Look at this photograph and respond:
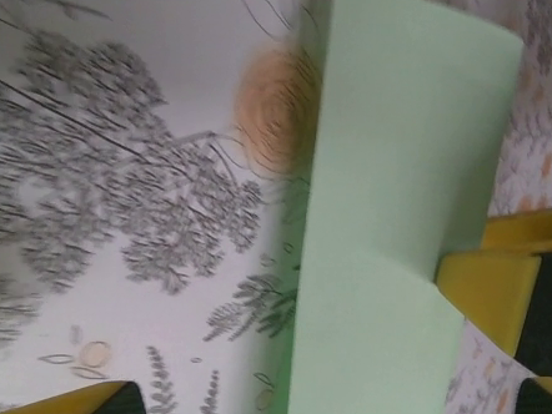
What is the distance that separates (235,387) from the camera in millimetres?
168

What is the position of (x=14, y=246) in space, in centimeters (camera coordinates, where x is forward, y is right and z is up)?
(11.3, -5.8, -0.9)

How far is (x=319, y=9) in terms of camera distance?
0.165m

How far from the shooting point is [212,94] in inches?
5.58

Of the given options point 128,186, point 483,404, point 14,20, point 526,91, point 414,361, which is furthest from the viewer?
point 483,404

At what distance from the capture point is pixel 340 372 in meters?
0.177

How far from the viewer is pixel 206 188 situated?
14.6 centimetres

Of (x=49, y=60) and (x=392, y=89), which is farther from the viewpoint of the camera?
(x=392, y=89)

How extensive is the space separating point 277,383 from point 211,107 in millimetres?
106

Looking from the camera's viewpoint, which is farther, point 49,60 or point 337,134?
point 337,134

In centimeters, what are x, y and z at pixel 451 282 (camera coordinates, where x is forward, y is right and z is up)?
(17.5, 6.5, -2.8)

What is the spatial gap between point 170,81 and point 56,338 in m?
0.071

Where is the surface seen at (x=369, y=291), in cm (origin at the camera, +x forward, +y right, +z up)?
(17.5, 3.4, -3.1)

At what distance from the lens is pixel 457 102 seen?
0.177 m

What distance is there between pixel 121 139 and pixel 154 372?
6.8cm

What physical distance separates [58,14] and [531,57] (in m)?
0.291

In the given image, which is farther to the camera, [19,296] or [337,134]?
[337,134]

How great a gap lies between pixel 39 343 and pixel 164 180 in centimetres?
5.0

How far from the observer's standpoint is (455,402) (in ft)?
1.038

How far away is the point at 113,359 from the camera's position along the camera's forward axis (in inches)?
5.27

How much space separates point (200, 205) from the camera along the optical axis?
14.5cm

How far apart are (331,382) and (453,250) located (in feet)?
0.232

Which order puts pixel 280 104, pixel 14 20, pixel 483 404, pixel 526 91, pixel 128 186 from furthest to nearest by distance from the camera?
pixel 483 404 > pixel 526 91 > pixel 280 104 > pixel 128 186 > pixel 14 20
